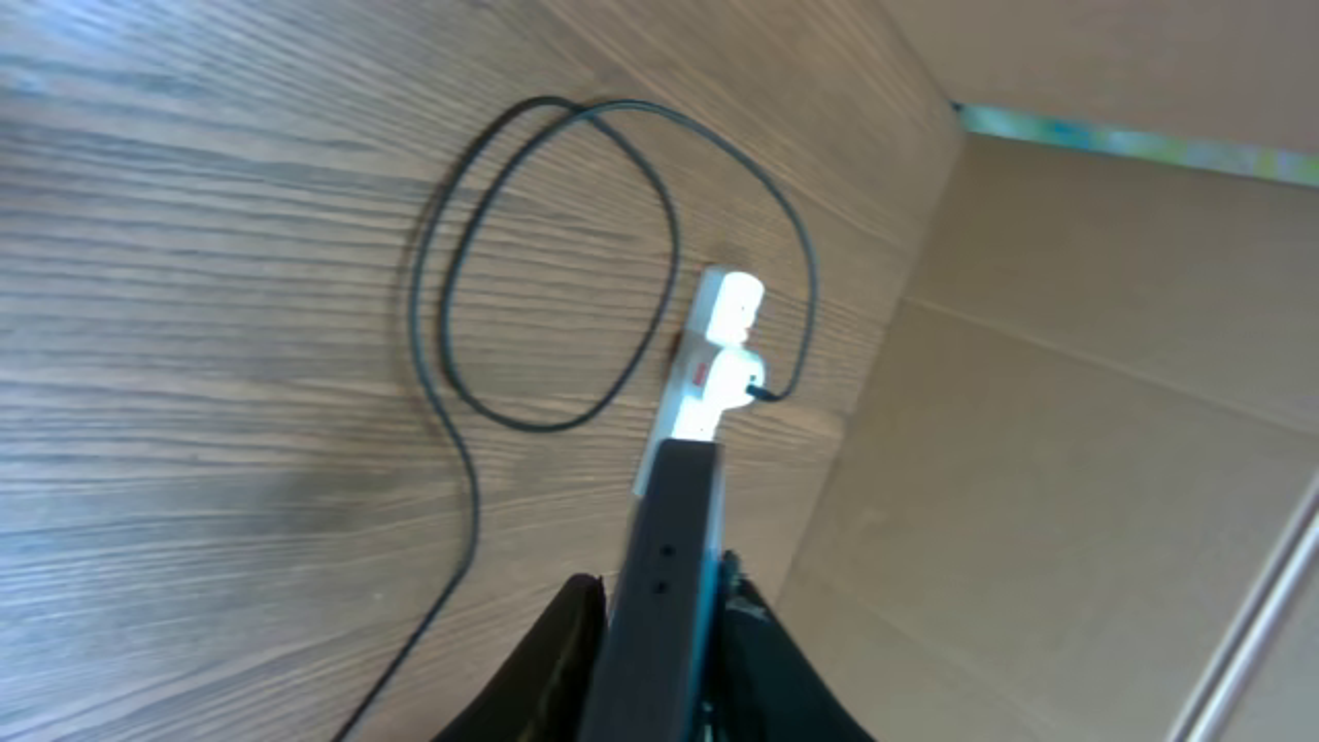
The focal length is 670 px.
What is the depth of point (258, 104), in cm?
27.8
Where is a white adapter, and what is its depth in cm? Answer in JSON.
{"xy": [716, 369], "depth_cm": 51.1}
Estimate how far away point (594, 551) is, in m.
0.57
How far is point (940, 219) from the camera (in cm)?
83.1
